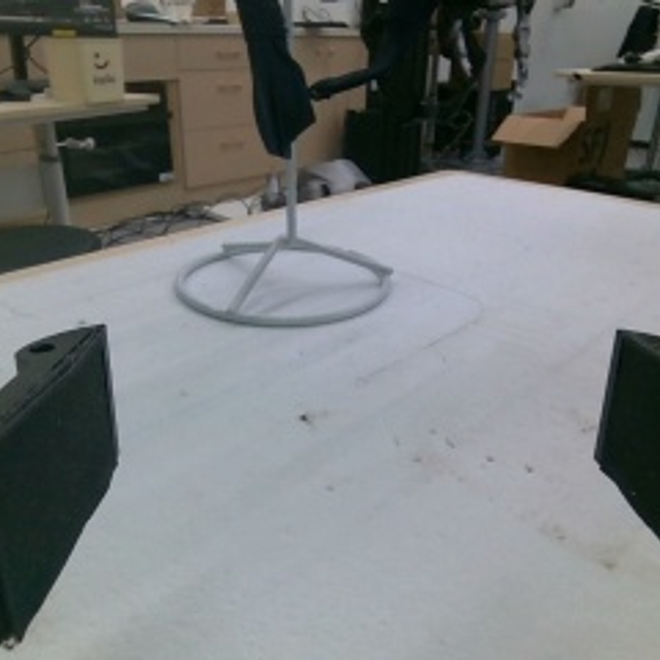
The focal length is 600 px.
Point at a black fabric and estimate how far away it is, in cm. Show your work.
Position in the image: (281, 103)
Edge pixels: (253, 80), (302, 70)
Apparent size = sqrt((302 - 253)**2 + (80 - 70)**2) = 50 px
Actual size ~ 2.2 cm
Distance from the camera = focal length * actual size / apparent size = 600 * 2.2 / 50 = 26.4 cm
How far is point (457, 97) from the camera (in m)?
3.701
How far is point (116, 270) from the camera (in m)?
0.400
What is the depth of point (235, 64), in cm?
291.2
